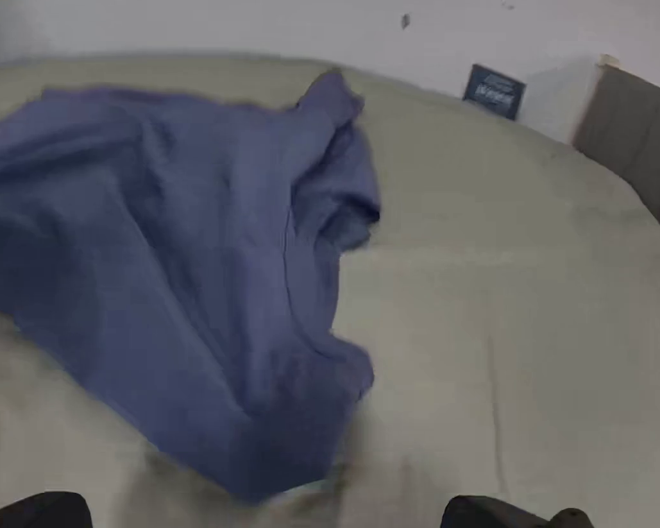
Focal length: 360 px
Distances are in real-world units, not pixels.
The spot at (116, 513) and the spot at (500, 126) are 91.0 cm apart.
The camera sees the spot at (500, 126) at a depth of 75.5 cm.
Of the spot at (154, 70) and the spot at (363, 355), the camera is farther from the spot at (154, 70).
